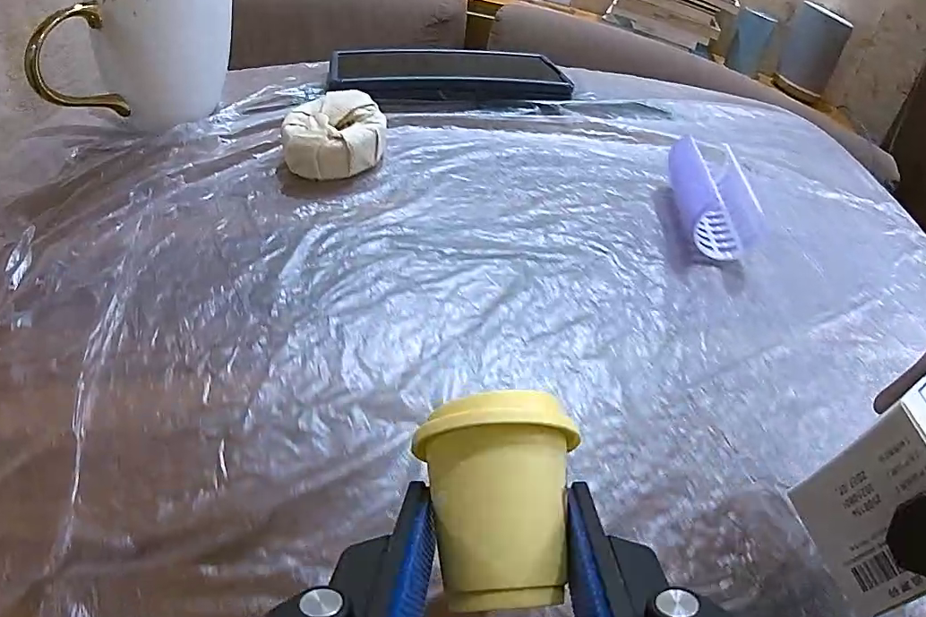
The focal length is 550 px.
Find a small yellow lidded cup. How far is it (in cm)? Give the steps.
Location: (497, 531)
Edge pixels: (492, 391), (506, 609)
Span in pixels = √((506 - 492)² + (609 - 391)²) = 218 px
True span ≈ 4.1 cm
Distance = focal length · true span / span in pixels = 550 · 4.1 / 218 = 10.3 cm
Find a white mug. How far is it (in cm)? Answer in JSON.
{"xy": [166, 29], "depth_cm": 20.3}
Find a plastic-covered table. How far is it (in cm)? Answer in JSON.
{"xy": [188, 343], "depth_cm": 17.6}
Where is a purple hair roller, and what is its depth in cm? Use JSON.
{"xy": [712, 209], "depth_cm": 24.0}
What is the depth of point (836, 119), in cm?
103.6
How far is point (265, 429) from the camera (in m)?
0.16
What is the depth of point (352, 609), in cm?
8.1
